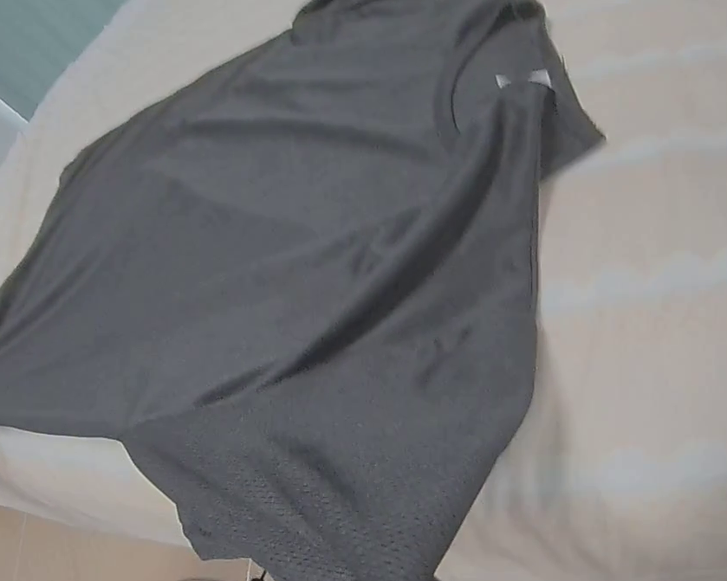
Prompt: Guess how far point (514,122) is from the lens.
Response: 23.4 cm, roughly.

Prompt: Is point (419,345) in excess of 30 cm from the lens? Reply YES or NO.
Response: NO

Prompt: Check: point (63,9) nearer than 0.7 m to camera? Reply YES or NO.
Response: NO

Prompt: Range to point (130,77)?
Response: Roughly 68.9 cm.

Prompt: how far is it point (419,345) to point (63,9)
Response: Close to 240.3 cm.

